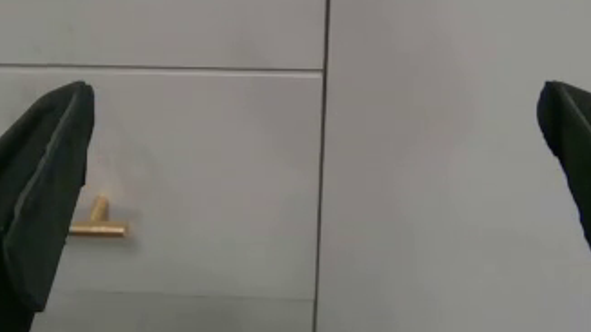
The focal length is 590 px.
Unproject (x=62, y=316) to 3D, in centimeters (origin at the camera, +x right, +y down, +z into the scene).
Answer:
(-19.8, 12.7, 50.5)

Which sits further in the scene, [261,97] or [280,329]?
[280,329]

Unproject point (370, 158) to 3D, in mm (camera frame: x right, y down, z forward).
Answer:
(47, -5, 368)

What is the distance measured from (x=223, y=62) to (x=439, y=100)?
0.408 ft

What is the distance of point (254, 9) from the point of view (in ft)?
0.967

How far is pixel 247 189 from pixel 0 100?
0.161 meters

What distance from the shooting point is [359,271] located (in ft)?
1.475

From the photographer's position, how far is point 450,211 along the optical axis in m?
0.403

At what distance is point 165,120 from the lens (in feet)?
1.141

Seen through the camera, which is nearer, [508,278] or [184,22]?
[184,22]

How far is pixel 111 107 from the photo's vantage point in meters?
0.342

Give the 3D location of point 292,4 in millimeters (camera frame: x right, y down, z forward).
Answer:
(-1, -82, 292)

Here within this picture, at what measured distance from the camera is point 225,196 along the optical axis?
1.291 ft

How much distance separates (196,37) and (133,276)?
9.06 inches

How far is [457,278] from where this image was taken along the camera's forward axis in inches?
18.01

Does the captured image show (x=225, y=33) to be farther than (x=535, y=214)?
No

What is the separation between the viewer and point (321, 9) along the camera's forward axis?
29.4cm

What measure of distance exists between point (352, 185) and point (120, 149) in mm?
150

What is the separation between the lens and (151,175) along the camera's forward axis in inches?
14.96

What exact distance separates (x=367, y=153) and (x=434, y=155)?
0.042 meters

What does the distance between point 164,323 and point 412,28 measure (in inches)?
13.36
